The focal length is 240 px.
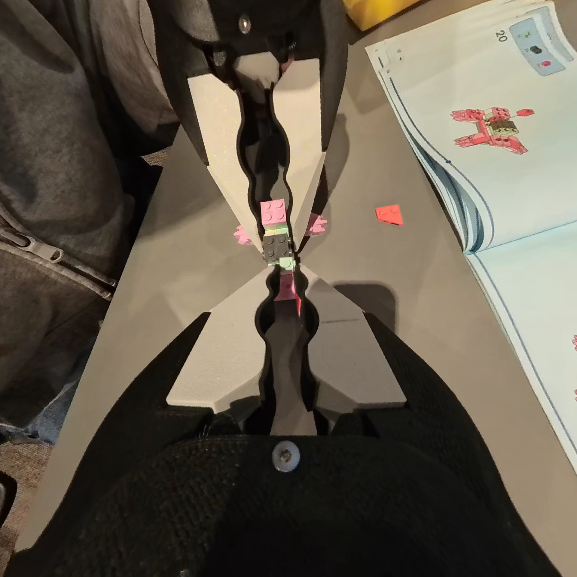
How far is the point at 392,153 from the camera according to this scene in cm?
18.7

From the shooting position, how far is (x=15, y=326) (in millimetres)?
161

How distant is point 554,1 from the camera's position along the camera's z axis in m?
0.193

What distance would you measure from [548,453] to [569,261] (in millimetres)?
117

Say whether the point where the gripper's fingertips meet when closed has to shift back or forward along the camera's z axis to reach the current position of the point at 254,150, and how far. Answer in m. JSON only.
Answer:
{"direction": "forward", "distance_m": 0.049}

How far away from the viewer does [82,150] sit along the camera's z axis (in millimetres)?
181

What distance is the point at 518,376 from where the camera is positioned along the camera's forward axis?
5.85 inches

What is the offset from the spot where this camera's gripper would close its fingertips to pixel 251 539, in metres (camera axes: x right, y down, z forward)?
(-0.006, 0.055, -0.113)

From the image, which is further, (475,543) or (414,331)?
(414,331)

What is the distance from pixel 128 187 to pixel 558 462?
1.478 feet

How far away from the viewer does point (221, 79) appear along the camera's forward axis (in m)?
0.131

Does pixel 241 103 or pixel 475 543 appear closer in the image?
pixel 475 543

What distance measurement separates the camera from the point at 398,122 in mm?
191

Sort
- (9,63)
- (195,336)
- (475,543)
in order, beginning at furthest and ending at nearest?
1. (9,63)
2. (195,336)
3. (475,543)

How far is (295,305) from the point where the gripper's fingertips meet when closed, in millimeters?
34

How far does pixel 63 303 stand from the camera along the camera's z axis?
183 millimetres

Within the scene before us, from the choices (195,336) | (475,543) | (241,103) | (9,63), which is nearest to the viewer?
(475,543)

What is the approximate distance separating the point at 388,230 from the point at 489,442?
14.5 centimetres

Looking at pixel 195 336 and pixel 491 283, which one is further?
pixel 491 283

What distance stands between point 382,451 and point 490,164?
0.186m

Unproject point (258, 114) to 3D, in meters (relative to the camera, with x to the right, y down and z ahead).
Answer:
(-0.022, -0.128, 0.177)

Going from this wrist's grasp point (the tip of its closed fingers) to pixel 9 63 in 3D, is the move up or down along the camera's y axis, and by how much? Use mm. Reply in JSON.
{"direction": "up", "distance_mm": 124}

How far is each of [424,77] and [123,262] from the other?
0.296 m

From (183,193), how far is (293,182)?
110 mm

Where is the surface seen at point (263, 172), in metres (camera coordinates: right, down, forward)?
(-0.020, -0.095, 0.198)

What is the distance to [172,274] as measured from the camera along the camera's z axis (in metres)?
0.190

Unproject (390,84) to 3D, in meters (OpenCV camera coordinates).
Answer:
(0.083, -0.166, 0.197)
